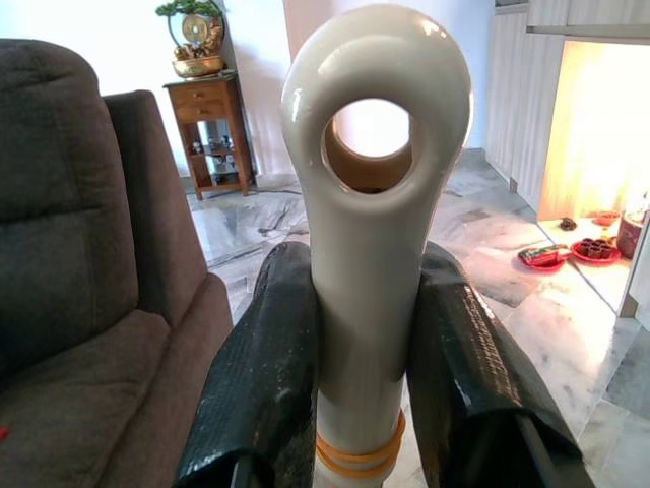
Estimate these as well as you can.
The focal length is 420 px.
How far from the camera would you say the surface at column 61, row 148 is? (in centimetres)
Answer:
57.9
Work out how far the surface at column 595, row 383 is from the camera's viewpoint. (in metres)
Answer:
1.071
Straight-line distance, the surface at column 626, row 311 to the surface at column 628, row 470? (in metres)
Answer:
0.550
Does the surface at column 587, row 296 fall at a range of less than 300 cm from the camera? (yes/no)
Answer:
yes
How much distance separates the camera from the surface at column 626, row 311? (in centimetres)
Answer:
126.1
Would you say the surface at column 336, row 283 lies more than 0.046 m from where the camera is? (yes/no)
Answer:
yes
